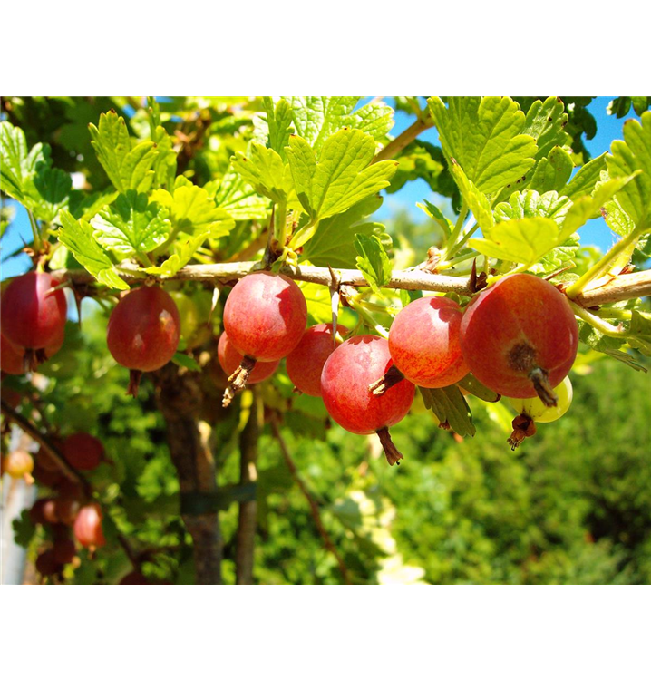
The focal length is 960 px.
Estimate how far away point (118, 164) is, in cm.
22.3
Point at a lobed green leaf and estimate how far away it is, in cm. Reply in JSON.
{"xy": [485, 139], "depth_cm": 19.8}
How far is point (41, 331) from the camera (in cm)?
23.1
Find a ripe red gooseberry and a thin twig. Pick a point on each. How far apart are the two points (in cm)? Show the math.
Ripe red gooseberry: at (519, 337), depth ≈ 17.1 cm
Thin twig: at (292, 273), depth ≈ 21.3 cm
Gap in the image plane ≈ 4.5 cm
Depth gap = 21.3 - 17.1 = 4.2 cm
Straight-line distance = sqrt(gap in the image plane^2 + depth gap^2) = sqrt(4.5^2 + 4.2^2) = 6.2 cm
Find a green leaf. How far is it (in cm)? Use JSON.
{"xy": [337, 172], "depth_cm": 19.9}
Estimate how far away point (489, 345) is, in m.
0.172
